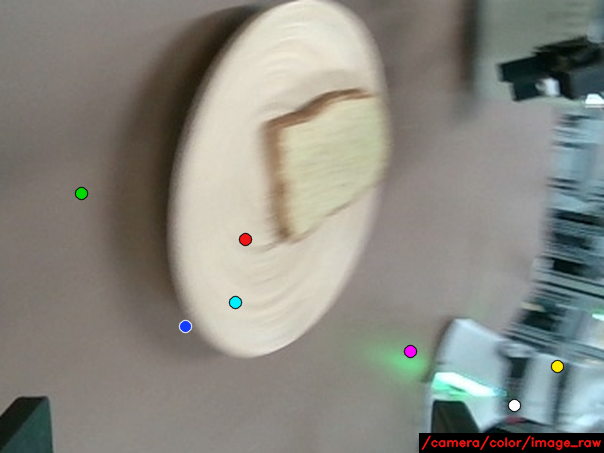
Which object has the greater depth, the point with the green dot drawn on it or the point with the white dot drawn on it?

The point with the white dot drawn on it.

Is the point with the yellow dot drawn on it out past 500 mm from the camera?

Yes.

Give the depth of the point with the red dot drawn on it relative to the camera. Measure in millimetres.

Approximately 547 mm.

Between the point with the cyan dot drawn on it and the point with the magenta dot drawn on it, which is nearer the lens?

The point with the cyan dot drawn on it.

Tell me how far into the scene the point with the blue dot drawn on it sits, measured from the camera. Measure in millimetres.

Approximately 537 mm.

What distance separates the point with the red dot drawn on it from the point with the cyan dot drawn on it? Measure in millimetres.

Approximately 54 mm.

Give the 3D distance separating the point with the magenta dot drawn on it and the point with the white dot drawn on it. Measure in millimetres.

Approximately 215 mm.

